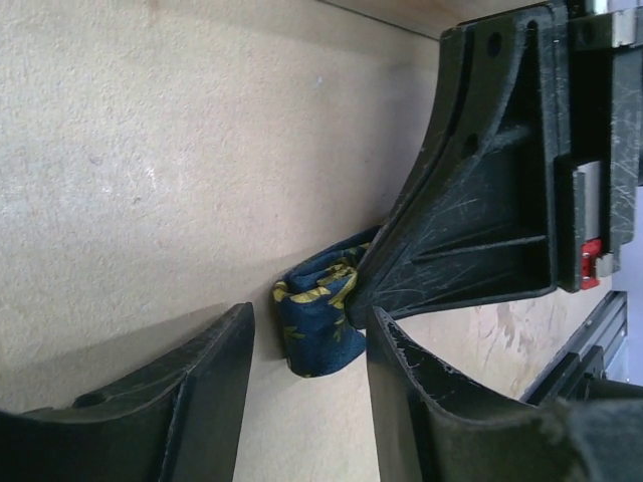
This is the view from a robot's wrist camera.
### Depth reading at the spot at column 585, row 67, in centimetres? Tell me briefly.
Looks like 13.5 centimetres.

### Would you say the spot at column 522, row 259 or the spot at column 7, row 305 is farther from the camera? Tell me briefly.
I think the spot at column 522, row 259.

### Which sits in front relative to the camera, the spot at column 390, row 195 or the spot at column 221, row 368? Tell me briefly.
That's the spot at column 221, row 368.

### In the actual world, the spot at column 390, row 195 is how far from the spot at column 585, row 67, in centimetres? Tell me briefly.
Somewhere around 10.5 centimetres.

### Work out how far the spot at column 102, row 58 is from the camera's viewpoint. Give it in centimetres. Tell me briefly.
Looks like 12.3 centimetres.

### How far is the spot at column 546, row 130 from me, looking through this camera, in centimetres? Tell me briefly.
I'd estimate 13.9 centimetres.

### Length of the straight line joining the spot at column 221, row 368 and the spot at column 522, row 259, in centimetres? Tell me briefly.
Best guess: 12.6 centimetres.

